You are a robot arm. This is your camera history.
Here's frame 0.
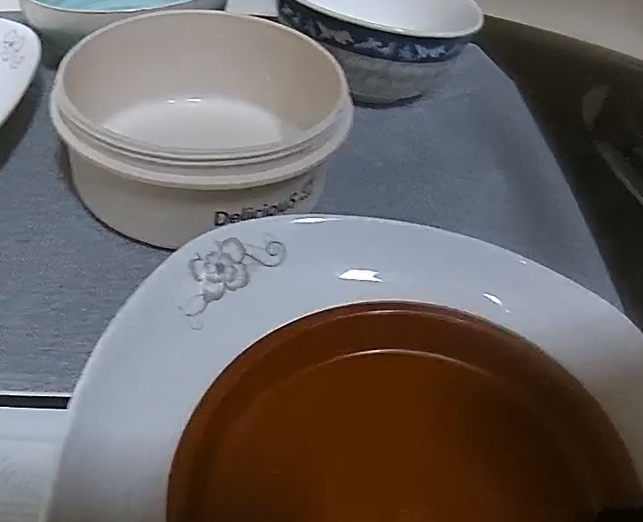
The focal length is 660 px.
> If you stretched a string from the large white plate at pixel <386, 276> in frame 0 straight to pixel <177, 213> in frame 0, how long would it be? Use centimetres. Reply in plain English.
Around 8.0 cm, point to point.
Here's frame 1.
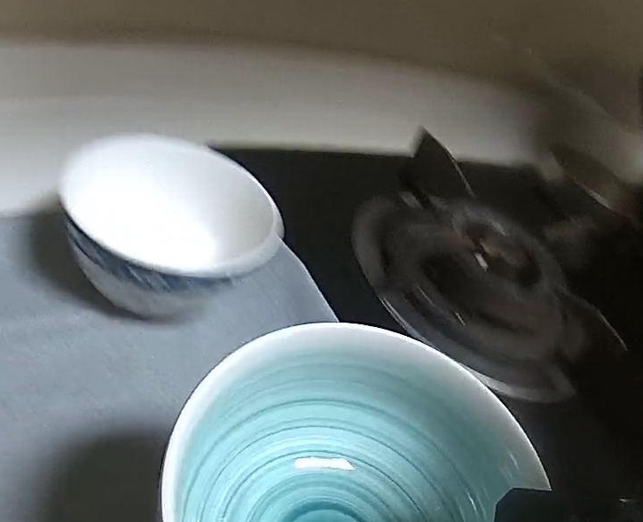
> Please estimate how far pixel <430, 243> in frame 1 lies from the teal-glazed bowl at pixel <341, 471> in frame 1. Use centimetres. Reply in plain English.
Looks like 26.6 cm.
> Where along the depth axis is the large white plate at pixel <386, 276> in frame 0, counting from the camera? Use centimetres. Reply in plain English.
It's about 23.9 cm away.
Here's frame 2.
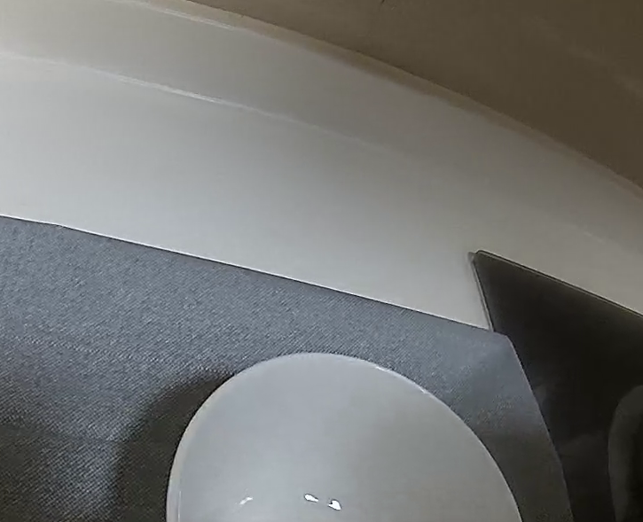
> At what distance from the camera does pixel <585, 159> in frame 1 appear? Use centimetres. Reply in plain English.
About 72.5 cm.
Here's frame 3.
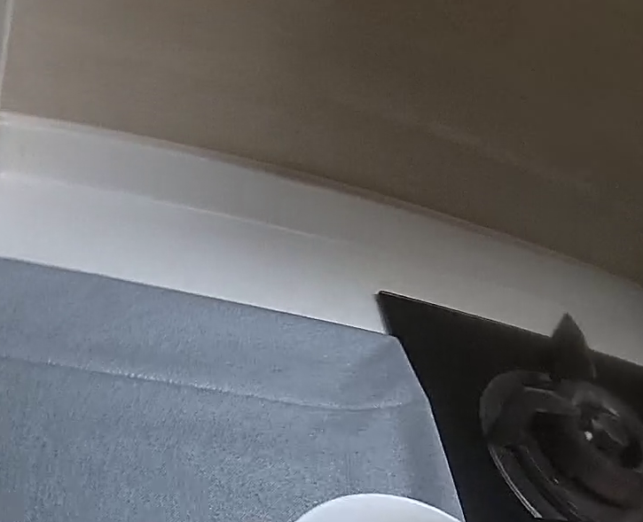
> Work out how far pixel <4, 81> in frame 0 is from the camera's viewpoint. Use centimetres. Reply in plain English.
Estimated at 30.6 cm.
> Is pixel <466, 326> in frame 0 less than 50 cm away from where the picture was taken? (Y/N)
Y
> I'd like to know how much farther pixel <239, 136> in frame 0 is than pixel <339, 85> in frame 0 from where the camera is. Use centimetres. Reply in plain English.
Pixel <239, 136> in frame 0 is farther by 5.0 cm.
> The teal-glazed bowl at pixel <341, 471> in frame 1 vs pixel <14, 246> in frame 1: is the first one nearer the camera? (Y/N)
Y
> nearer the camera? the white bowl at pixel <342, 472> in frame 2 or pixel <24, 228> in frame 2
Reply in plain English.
I'd say the white bowl at pixel <342, 472> in frame 2.
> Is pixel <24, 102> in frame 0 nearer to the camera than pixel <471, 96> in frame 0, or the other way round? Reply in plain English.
The closer one is pixel <24, 102> in frame 0.
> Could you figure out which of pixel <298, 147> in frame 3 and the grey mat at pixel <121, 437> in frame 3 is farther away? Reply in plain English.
The farther one is pixel <298, 147> in frame 3.
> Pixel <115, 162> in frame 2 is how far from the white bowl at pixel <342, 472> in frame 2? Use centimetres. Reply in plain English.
I'd say 20.6 cm.
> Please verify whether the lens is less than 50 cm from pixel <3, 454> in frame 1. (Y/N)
Y
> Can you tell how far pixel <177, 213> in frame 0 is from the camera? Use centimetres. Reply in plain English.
About 24.3 cm from the camera.
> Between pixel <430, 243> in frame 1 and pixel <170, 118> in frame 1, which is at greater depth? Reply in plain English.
I think pixel <170, 118> in frame 1.
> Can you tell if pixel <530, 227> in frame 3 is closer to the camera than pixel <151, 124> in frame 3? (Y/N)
N
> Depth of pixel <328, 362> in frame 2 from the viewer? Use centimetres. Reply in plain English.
It's roughly 20.0 cm from the lens.
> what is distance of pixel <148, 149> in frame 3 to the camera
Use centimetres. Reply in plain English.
Close to 58.3 cm.
